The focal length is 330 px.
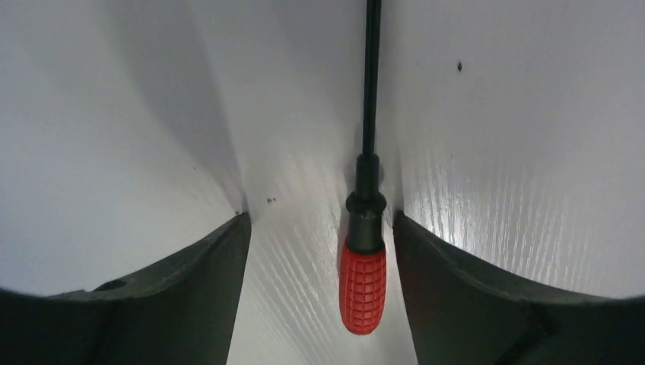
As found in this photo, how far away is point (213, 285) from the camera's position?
98mm

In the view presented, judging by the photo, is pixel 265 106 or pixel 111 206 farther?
pixel 111 206

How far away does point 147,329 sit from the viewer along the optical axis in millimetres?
61

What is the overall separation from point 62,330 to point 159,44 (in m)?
0.09

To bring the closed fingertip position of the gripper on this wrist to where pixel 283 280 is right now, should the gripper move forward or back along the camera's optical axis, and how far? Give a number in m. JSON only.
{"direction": "forward", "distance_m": 0.028}

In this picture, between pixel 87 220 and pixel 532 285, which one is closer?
pixel 532 285

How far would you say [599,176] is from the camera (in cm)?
13.2

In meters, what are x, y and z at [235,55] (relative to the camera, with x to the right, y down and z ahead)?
(-0.030, -0.042, 0.109)

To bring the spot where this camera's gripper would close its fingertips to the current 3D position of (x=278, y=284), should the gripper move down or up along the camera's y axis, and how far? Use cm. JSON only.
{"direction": "down", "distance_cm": 3.9}

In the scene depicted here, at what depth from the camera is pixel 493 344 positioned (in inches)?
2.48

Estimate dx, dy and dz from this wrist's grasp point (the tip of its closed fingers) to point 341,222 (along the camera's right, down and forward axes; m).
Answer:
(0.009, 0.001, 0.001)

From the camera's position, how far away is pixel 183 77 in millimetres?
114

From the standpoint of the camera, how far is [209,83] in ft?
0.38

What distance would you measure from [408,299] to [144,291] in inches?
3.55

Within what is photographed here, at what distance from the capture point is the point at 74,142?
0.13 metres

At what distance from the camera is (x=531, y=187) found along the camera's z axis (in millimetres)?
136

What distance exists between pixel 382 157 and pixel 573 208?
89mm

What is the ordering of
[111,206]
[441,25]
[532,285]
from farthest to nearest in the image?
[111,206] → [441,25] → [532,285]

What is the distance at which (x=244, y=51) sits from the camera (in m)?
0.11

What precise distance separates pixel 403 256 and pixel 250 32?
98 mm

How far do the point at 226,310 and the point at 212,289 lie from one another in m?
0.02

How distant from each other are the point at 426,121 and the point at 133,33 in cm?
10.4

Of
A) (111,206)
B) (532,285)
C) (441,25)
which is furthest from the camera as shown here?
(111,206)

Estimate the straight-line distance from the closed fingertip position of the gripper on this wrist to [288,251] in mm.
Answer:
28

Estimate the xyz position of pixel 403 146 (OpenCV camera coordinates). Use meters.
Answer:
(0.030, -0.014, 0.127)

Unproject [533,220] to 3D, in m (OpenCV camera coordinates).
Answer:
(0.094, 0.017, 0.147)
